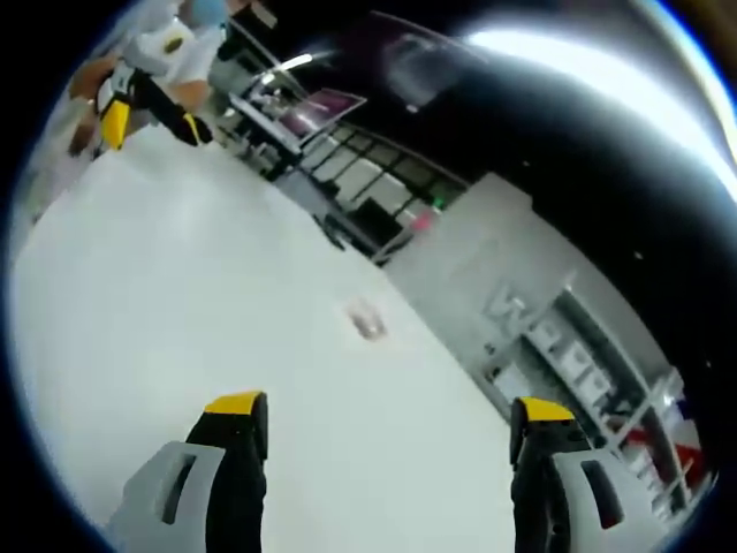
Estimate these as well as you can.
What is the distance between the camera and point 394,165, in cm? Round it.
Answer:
422 centimetres
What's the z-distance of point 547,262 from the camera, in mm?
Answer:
2412 millimetres
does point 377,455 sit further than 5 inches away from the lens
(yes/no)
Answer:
yes
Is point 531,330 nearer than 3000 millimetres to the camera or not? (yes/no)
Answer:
yes
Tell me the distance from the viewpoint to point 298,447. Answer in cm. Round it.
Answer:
13 centimetres
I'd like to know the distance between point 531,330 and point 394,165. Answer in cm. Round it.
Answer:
372 centimetres
